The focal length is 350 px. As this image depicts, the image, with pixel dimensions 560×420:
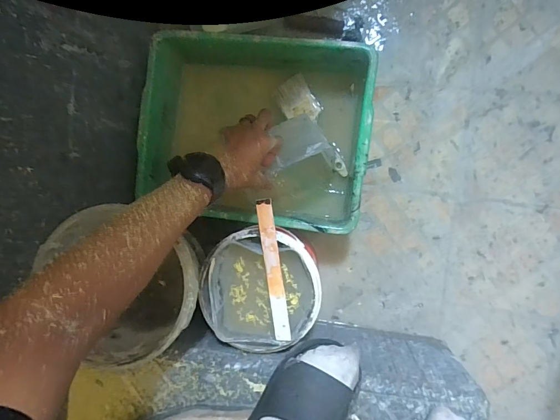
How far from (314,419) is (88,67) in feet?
1.942

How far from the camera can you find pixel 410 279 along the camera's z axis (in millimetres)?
688

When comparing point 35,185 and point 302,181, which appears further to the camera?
point 302,181

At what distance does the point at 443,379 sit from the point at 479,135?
1.424ft

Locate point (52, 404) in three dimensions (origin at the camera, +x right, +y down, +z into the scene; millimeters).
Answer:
(-138, 118, 216)

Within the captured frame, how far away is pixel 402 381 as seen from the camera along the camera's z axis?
0.511 metres

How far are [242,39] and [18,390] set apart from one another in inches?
21.99

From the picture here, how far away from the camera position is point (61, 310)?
0.256 metres

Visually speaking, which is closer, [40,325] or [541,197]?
[40,325]

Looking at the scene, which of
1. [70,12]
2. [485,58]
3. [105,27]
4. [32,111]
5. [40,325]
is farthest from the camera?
[485,58]

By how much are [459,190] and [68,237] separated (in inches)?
25.78

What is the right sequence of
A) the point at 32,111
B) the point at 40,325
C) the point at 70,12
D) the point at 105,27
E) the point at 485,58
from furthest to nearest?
the point at 485,58 > the point at 105,27 > the point at 70,12 > the point at 32,111 > the point at 40,325

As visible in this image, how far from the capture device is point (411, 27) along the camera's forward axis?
671 mm

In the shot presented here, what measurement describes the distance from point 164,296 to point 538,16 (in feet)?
2.747

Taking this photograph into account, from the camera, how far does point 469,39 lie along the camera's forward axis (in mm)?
655

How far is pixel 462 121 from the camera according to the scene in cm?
66.3

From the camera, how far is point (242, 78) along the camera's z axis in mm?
691

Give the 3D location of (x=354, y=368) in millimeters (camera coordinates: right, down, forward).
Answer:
(100, 215, 480)

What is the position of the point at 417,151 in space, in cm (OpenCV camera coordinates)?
(26.3, -11.2, 68.1)

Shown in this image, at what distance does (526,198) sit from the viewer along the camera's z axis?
2.145 ft

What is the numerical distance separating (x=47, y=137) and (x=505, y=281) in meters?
0.793

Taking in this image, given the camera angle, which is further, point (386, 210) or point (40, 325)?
point (386, 210)

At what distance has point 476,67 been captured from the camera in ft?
2.150
